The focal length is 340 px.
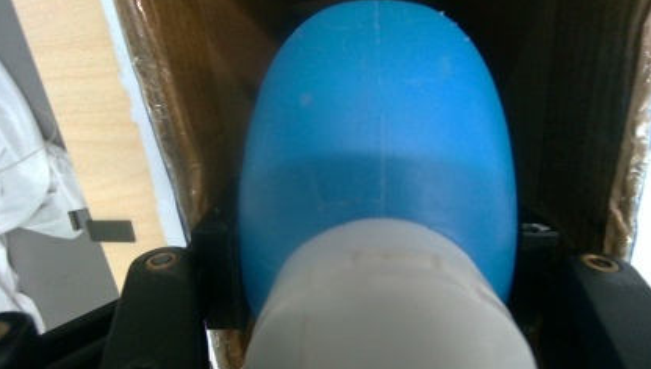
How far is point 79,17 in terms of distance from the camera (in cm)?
24.6

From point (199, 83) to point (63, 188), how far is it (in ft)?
3.848

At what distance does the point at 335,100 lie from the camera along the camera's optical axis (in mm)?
72

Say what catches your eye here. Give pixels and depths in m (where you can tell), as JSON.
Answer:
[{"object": "white cap", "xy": [387, 302]}, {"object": "blue bottle", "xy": [379, 146], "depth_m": 0.070}]

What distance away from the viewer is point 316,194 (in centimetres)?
7.2

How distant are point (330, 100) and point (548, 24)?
6.6 centimetres

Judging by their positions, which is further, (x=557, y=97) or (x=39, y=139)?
(x=39, y=139)

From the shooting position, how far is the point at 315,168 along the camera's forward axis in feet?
0.236

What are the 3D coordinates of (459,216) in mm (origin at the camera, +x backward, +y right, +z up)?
(-72, 28, -7)

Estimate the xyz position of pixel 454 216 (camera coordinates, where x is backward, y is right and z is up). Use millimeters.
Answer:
(-71, 27, -7)

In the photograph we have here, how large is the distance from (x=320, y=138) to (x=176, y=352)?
0.047 m

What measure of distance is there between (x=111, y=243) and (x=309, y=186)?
312 millimetres

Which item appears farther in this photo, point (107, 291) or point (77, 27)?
point (107, 291)

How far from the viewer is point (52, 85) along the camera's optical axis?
0.881 feet

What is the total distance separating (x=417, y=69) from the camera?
0.240 feet

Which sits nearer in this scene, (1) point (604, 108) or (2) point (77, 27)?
(1) point (604, 108)

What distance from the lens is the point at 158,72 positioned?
7.1 cm

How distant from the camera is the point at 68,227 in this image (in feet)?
3.446
